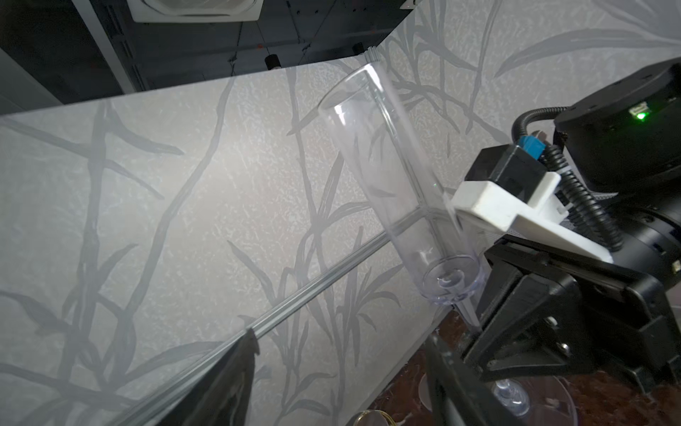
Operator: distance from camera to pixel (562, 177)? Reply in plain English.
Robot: 15.1 centimetres from the camera.
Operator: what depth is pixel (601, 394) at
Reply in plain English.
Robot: About 51.5 centimetres from the camera.
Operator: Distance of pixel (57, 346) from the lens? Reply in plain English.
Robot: It's 43.1 centimetres away.
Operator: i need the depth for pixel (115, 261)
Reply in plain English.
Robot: Roughly 47.6 centimetres from the viewpoint.
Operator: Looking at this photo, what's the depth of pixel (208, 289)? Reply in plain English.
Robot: Approximately 55.8 centimetres.
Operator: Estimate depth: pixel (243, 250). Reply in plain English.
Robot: I'd say 60.1 centimetres.
